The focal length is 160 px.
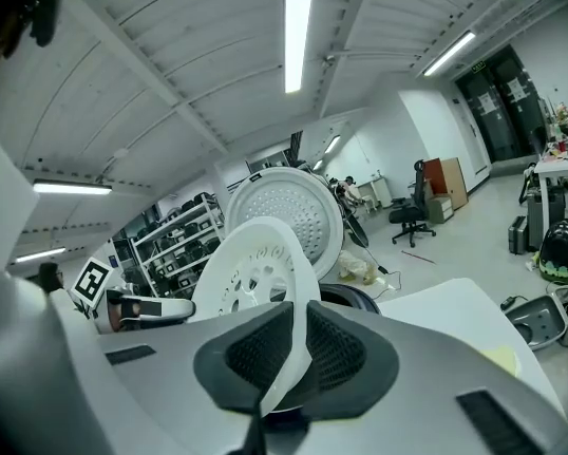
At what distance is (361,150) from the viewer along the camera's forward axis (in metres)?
3.663

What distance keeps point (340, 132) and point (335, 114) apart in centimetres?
142.5

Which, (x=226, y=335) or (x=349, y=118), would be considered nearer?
(x=226, y=335)

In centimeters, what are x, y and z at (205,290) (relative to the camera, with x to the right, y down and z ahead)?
(-12.0, 9.5, 22.5)

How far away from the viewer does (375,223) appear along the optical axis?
10.324 feet

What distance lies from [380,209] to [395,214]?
67.64 inches

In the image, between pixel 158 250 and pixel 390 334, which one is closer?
pixel 390 334

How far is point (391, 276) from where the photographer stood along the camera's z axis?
155.8cm

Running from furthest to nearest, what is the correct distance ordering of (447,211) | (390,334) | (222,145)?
(222,145) > (447,211) > (390,334)

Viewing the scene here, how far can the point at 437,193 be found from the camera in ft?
6.487

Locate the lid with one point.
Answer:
[294, 205]

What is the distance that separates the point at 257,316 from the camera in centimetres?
8.6

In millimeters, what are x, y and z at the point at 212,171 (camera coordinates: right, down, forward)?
(-1435, -1099, 2987)

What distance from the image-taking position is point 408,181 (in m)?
2.608

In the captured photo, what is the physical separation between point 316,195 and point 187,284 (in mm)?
3454

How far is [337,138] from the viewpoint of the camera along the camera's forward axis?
405.8cm

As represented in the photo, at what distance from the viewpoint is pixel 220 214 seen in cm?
306.9

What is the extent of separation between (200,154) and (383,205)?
4.211 m
